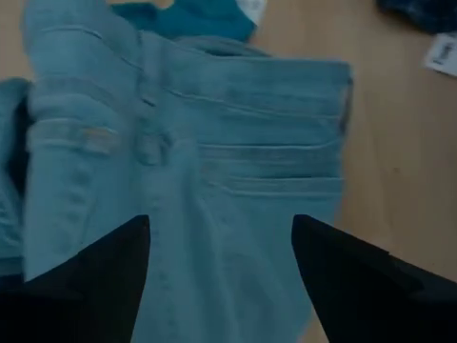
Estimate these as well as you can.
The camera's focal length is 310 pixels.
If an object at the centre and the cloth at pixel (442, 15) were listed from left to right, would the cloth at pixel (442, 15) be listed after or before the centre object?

after

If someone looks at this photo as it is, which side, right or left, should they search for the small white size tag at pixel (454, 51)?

right

